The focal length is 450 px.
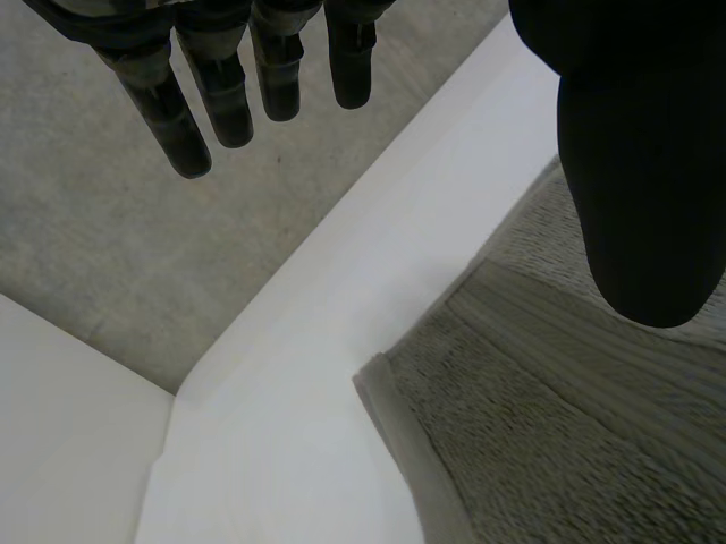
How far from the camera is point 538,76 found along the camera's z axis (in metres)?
0.399

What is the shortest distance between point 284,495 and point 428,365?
0.120 meters

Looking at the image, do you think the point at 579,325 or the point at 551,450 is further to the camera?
the point at 579,325

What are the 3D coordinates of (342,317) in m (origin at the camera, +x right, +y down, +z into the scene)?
(-0.018, 0.035, 0.370)

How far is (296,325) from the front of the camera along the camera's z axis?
439 mm

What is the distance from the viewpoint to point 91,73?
522 mm

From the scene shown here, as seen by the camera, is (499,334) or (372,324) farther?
(372,324)

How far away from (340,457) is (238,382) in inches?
9.42

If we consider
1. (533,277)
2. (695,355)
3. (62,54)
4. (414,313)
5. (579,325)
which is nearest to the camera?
(695,355)

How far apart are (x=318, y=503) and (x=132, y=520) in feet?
0.964

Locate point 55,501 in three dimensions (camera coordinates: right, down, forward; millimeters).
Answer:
(-276, 202, 394)

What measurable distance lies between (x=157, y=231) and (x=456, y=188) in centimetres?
41.6

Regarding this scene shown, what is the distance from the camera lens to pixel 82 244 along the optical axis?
57.0 cm

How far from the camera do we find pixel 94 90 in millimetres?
527

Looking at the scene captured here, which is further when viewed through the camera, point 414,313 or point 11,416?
point 11,416

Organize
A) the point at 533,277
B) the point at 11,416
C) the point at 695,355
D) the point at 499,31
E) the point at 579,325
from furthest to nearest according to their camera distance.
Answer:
1. the point at 499,31
2. the point at 11,416
3. the point at 533,277
4. the point at 579,325
5. the point at 695,355

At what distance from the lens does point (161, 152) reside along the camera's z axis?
1.861 ft

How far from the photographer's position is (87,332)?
60.0 centimetres

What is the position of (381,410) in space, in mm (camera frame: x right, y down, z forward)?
(10, 76, 249)

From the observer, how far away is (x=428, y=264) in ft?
1.056

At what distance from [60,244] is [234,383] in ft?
1.011

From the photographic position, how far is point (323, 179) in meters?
0.633

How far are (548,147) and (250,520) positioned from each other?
313 millimetres
